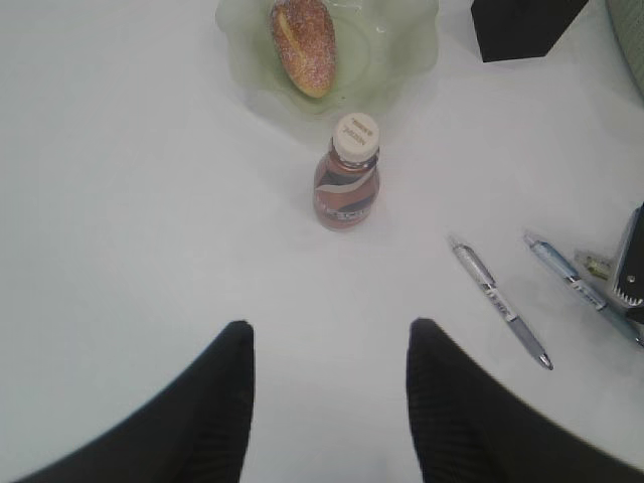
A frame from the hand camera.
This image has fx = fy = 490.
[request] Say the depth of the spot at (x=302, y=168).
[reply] Approx. 50.3 cm.
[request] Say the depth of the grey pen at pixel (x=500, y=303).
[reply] Approx. 47.2 cm.
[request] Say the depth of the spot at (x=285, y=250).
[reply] Approx. 48.0 cm.
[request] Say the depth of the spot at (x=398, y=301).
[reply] Approx. 47.0 cm.
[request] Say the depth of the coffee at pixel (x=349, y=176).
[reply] Approx. 37.1 cm.
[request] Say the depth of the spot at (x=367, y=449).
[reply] Approx. 43.6 cm.
